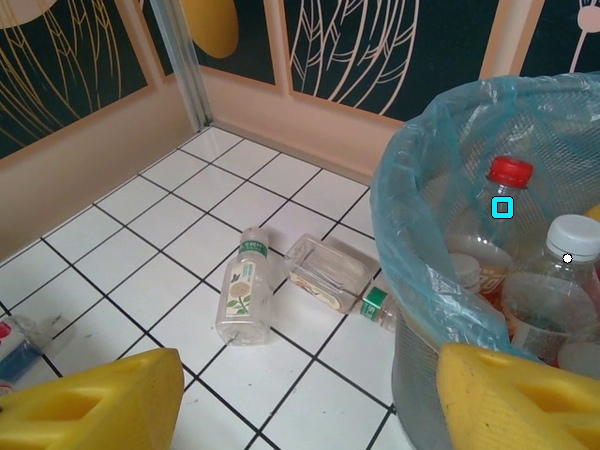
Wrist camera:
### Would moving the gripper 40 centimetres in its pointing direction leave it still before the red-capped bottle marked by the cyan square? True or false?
false

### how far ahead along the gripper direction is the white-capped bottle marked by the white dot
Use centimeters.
approx. 14.7 centimetres

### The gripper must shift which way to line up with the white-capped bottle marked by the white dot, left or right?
right

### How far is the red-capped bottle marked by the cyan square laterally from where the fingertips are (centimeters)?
17.0 centimetres right

